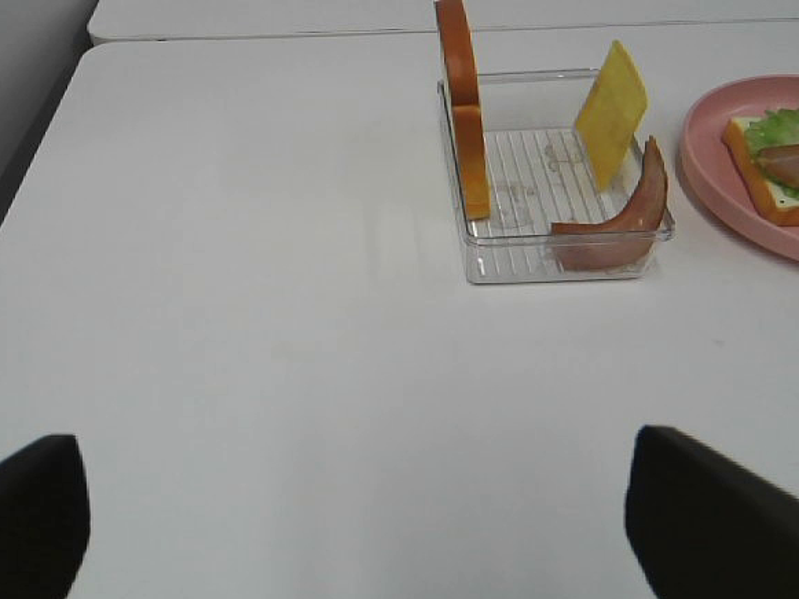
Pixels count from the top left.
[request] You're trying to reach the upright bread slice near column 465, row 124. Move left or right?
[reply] right
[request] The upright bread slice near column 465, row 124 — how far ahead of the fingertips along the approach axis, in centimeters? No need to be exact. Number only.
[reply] 35
